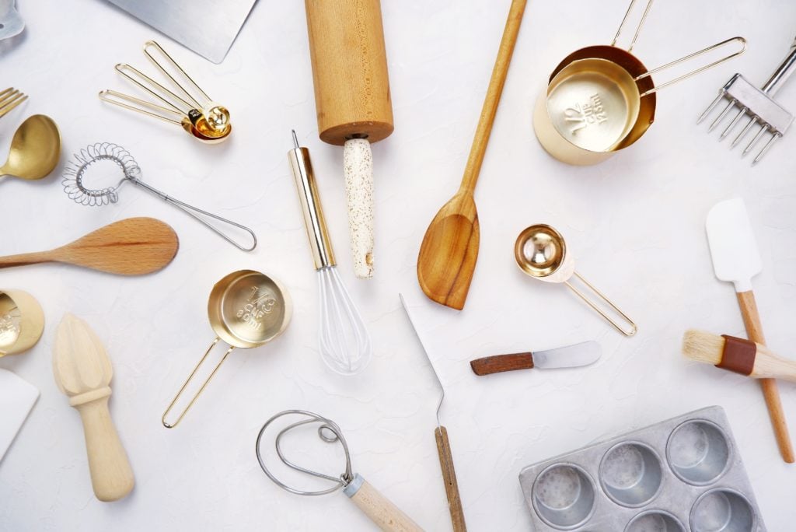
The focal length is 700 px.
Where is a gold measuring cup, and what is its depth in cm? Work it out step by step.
Position in the image: (240, 321)
Edge pixels: (164, 426), (272, 278)
Size in the image = sqrt((272 - 164)**2 + (426 - 278)**2) = 183 px
Physical size ~ 16.3 cm
Depth = focal length * physical size / size in the image = 700 * 16.3 / 183 = 62.3 cm
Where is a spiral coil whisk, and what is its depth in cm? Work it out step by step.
Position in the image: (134, 177)
Edge pixels: (69, 162), (256, 236)
Size in the image = sqrt((256 - 69)**2 + (236 - 162)**2) = 201 px
Physical size ~ 18.4 cm
Depth = focal length * physical size / size in the image = 700 * 18.4 / 201 = 64.1 cm
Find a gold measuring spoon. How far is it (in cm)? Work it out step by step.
Position in the image: (559, 268)
Edge pixels: (521, 233), (633, 334)
Size in the image = sqrt((633 - 521)**2 + (334 - 233)**2) = 151 px
Physical size ~ 13.7 cm
Depth = focal length * physical size / size in the image = 700 * 13.7 / 151 = 63.5 cm
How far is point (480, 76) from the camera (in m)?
0.645
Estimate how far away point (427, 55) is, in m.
0.646
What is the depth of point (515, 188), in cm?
64.1
